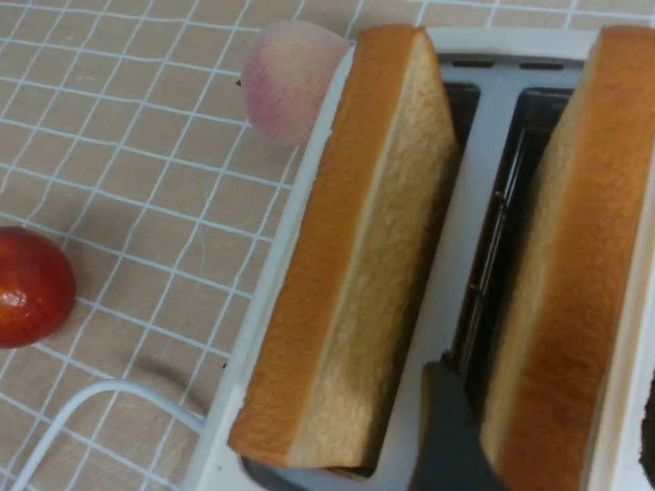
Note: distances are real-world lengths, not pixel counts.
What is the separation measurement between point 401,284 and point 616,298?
2.24 inches

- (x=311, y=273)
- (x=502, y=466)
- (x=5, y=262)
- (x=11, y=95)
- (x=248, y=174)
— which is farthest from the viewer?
(x=11, y=95)

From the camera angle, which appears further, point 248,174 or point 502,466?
point 248,174

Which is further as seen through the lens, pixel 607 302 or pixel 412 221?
pixel 412 221

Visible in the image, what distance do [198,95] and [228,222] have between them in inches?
4.72

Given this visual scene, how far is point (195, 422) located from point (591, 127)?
290 mm

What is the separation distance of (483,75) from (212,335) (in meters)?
0.249

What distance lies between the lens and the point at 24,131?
1.749 ft

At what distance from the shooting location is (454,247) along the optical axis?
0.621ft

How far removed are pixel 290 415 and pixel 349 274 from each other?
0.034m

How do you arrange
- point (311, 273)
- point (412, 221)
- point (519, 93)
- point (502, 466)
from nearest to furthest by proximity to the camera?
point (502, 466), point (311, 273), point (412, 221), point (519, 93)

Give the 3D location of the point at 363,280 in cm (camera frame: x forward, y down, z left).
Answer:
(14.7, 0.8, -0.8)

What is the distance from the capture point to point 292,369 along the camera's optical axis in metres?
0.134

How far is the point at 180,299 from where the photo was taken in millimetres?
413

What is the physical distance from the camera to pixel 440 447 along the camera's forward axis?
8.8cm

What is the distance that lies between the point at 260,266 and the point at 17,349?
194 millimetres

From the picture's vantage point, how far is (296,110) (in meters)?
0.369

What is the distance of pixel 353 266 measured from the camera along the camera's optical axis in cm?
14.2

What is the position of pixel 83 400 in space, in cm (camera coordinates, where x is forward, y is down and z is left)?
(38.5, 9.8, 15.3)

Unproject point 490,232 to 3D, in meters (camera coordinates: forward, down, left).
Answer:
(0.193, -0.004, -0.051)

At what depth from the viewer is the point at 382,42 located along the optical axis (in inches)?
6.25

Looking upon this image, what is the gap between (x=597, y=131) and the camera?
0.143m
